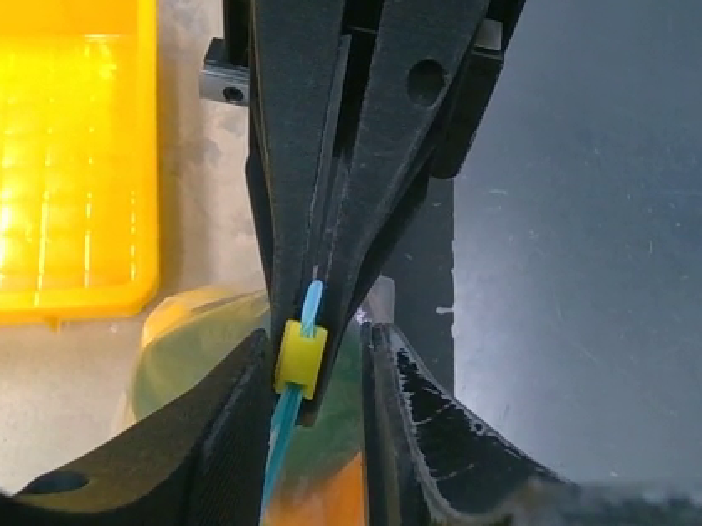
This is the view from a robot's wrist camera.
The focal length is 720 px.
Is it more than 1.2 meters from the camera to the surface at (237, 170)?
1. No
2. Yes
1. No
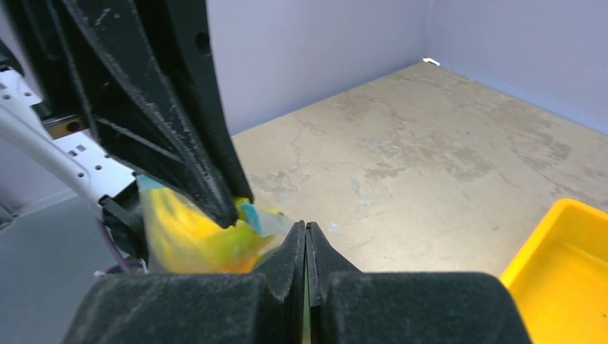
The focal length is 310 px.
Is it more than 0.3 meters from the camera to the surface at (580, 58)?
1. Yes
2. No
1. Yes
